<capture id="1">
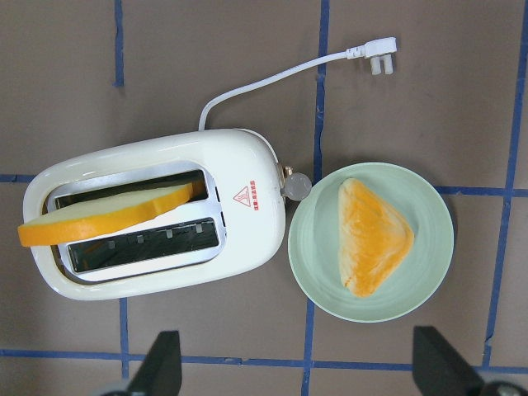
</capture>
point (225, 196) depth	12 inches
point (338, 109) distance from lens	18 inches
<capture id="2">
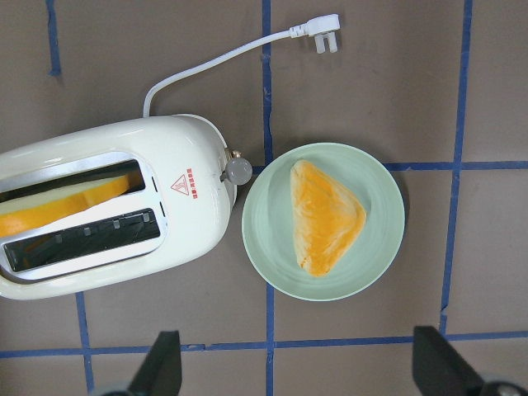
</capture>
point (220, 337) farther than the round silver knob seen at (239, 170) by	7 inches
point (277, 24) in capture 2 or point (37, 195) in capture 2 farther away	point (277, 24) in capture 2
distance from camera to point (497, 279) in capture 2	20 inches
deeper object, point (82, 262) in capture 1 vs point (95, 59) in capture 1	point (95, 59) in capture 1
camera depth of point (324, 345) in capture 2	20 inches
